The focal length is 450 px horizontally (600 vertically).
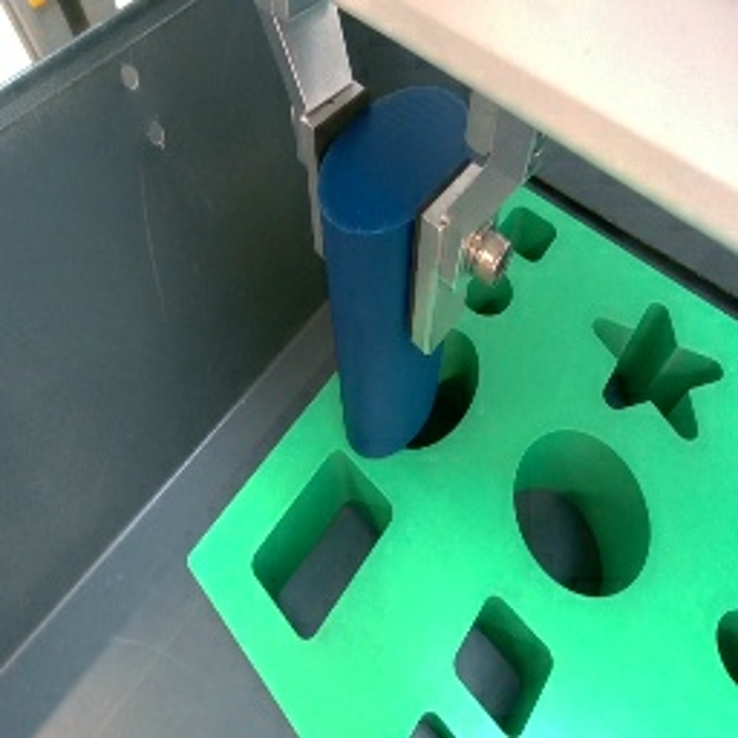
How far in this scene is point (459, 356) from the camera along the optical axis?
0.232 metres

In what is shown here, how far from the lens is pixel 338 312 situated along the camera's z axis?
138 millimetres

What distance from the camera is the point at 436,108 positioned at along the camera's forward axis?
5.11 inches

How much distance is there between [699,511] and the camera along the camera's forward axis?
179 mm

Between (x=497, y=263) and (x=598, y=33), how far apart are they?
4.5 cm

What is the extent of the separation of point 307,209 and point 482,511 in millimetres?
167

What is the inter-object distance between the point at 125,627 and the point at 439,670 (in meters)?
0.159

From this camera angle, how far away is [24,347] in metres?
0.186

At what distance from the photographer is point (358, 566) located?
8.84 inches

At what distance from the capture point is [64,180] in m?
0.179

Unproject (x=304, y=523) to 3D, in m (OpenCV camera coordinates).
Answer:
(-0.026, 0.054, 0.209)

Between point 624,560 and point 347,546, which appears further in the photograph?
point 347,546

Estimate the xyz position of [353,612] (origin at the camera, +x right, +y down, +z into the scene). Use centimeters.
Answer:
(-0.3, 7.0, 17.1)

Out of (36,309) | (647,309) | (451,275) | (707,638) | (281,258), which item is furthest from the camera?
(281,258)

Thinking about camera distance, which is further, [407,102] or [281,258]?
[281,258]

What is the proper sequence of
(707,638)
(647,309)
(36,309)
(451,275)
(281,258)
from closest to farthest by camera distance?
1. (451,275)
2. (707,638)
3. (36,309)
4. (647,309)
5. (281,258)

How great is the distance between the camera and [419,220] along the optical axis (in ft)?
0.365

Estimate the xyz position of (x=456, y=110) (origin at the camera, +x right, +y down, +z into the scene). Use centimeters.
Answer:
(2.8, -5.6, 12.9)

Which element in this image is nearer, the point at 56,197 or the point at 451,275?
the point at 451,275

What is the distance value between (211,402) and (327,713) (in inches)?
5.90

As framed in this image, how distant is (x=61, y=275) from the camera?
188 millimetres

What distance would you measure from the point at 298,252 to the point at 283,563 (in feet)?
0.454

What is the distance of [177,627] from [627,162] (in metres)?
0.234
